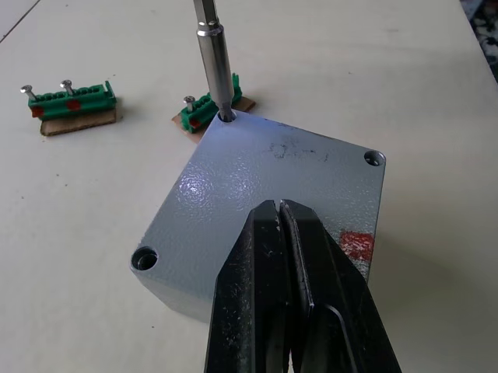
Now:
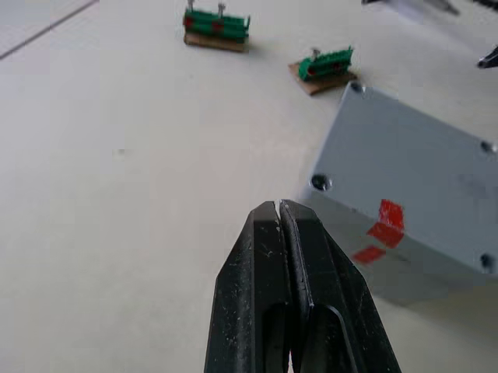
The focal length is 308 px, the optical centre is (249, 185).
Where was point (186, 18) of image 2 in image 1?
[33, 109]
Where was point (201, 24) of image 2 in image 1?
[53, 109]
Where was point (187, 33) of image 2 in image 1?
[45, 124]
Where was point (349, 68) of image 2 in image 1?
[243, 96]
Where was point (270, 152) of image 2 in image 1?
hidden
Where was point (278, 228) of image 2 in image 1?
on the gripper
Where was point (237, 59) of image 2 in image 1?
[111, 132]
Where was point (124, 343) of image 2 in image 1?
out of view
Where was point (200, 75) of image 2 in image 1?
[68, 171]
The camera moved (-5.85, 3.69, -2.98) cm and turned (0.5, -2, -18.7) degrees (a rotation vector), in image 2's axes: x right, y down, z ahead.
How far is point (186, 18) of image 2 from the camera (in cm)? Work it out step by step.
In image 1: (33, 109)
Lens distortion: small
Corrected for the turn = (33, 109) rotated by (-0.5, 2, 18.7) degrees = (83, 52)
Disparity in x = 83 - 186 = -103 px
Pixels from centre = 83 - 249 = -166 px
Depth = (focal length * move right - pixels from centre * move ahead) / disparity = (308 * (-5.85) - (-166) * (-2.98)) / (-103) = (-1801.8 - 494.68) / (-103) = -2296.48 / (-103) = 22.3 cm
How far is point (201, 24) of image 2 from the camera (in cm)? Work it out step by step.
In image 1: (53, 109)
Lens distortion: small
Corrected for the turn = (53, 109) rotated by (-0.5, 2, 18.7) degrees = (101, 58)
Disparity in x = 101 - 201 = -100 px
Pixels from centre = 101 - 249 = -148 px
Depth = (focal length * move right - pixels from centre * move ahead) / disparity = (308 * (-5.85) - (-148) * (-2.98)) / (-100) = (-1801.8 - 441.04) / (-100) = -2242.84 / (-100) = 22.4 cm
